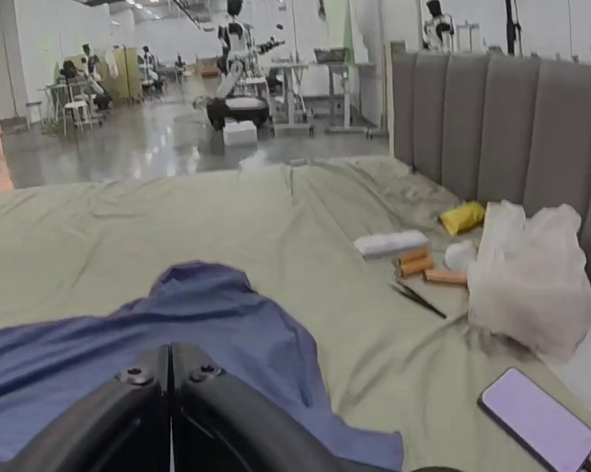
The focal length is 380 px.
**Distance between the spot at pixel 41,361 and the spot at pixel 321,10 please
In metres, please. Round it.**
~6.2 metres.

**Distance between the spot at pixel 15,52 and the spot at pixel 16,92 please
In metres, please. Round it.**
~0.8 metres.

**Distance between the spot at pixel 405,64 and the spot at pixel 263,118 please
In metres, please. Round it.**
~3.2 metres.

**Is the spot at pixel 41,361 set back farther from the camera than the spot at pixel 321,10?**
Nope.

**The spot at pixel 263,118 is how far from the camera, in metres? Round it.**
~4.1 metres.

